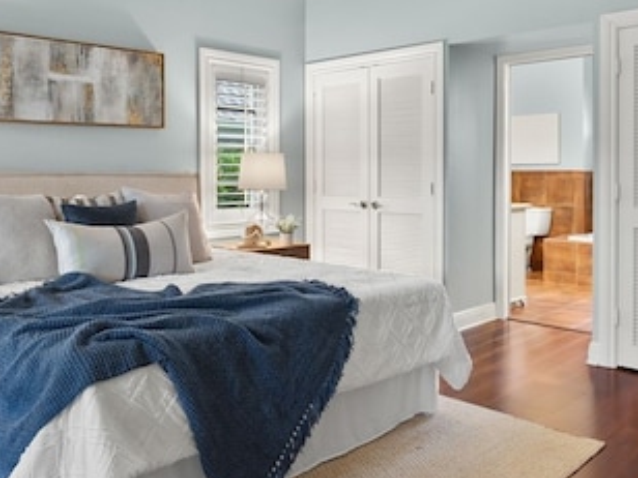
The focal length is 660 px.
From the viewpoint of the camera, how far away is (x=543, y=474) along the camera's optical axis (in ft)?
9.22

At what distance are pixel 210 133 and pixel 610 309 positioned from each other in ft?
9.77

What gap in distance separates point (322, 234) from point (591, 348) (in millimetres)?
2289

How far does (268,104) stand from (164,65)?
111cm

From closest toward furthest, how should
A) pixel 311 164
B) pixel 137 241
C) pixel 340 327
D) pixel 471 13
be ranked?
pixel 340 327
pixel 137 241
pixel 471 13
pixel 311 164

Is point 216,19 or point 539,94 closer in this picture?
point 216,19

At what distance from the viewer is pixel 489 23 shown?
4.59 meters

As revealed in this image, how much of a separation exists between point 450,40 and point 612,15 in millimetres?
1109

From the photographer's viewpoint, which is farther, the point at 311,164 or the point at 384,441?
the point at 311,164

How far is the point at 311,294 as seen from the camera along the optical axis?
277 centimetres

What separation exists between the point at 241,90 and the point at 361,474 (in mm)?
3397

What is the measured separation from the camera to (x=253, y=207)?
546cm

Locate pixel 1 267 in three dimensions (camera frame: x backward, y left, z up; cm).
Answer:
(-310, 153, -14)

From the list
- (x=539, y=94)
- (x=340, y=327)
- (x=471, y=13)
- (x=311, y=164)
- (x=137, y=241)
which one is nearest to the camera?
(x=340, y=327)

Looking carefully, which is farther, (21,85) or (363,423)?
(21,85)

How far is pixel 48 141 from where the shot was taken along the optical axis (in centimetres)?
406

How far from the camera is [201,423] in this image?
210 centimetres

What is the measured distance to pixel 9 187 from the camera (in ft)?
12.3

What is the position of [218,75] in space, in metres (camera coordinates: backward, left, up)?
(-5.08, 0.80, 1.29)

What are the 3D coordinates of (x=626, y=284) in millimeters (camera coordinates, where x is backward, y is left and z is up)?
(-4202, -1829, -255)

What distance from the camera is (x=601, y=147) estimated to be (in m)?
4.19

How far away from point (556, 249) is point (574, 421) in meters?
3.77

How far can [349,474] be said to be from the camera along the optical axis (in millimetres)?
2757
